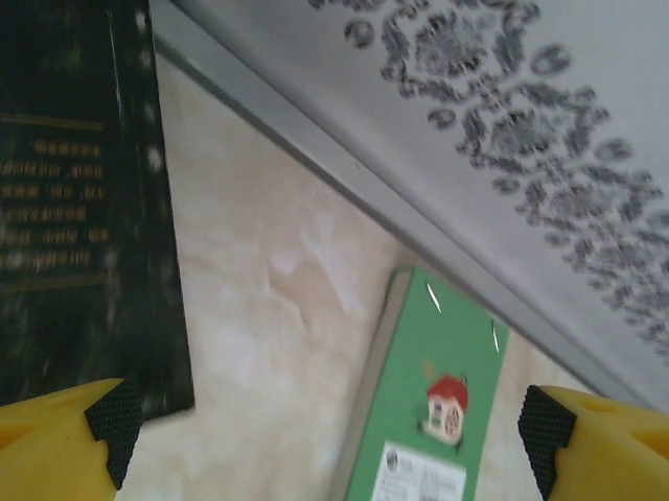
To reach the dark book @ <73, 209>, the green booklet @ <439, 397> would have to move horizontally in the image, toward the left.
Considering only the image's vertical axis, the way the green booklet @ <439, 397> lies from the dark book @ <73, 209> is down.
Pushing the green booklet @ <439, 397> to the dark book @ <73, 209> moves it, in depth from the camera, closer
